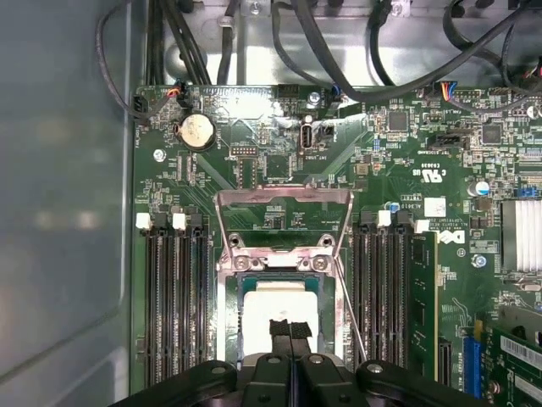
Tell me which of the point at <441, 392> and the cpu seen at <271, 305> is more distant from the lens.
cpu seen at <271, 305>
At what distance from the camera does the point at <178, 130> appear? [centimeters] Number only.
20.0
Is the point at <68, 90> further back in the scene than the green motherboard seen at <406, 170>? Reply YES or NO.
NO.
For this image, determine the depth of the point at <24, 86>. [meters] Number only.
0.119
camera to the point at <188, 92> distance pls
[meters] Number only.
0.204
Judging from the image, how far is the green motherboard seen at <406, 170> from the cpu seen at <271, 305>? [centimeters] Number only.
11.6
